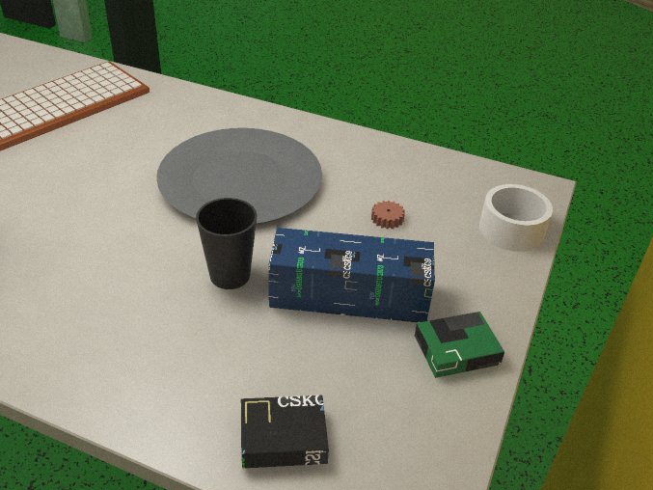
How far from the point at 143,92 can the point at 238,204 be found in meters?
0.484

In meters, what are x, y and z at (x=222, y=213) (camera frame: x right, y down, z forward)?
(-0.134, -0.040, 0.937)

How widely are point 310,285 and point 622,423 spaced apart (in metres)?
0.434

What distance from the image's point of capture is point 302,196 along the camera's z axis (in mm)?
1082

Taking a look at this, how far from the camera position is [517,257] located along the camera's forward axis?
1021mm

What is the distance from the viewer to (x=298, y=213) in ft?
3.515

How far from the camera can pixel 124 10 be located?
2.748 m

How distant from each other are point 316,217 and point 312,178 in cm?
7.8

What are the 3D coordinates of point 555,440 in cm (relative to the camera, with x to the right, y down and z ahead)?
(59.2, 50.6, 191.5)

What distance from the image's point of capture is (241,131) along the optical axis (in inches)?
47.43

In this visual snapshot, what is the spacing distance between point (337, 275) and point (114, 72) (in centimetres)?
69.8

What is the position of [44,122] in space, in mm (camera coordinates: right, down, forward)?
(-465, -202, 1199)

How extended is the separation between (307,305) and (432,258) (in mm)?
165

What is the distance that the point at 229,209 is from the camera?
935mm

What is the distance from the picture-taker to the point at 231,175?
112.9cm

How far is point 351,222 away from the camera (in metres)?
1.062

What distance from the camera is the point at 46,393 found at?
81.2 cm

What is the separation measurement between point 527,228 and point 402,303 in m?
0.228
